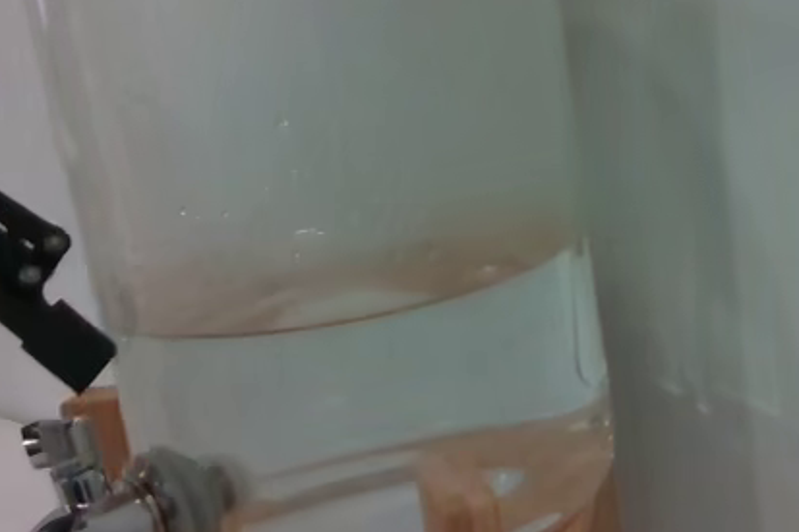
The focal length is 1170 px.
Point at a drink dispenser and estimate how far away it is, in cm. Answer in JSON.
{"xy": [300, 37], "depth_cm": 29.9}
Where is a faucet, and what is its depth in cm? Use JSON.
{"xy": [171, 502], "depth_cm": 32.0}
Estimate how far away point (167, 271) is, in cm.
31.4
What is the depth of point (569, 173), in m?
0.357
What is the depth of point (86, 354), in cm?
33.3
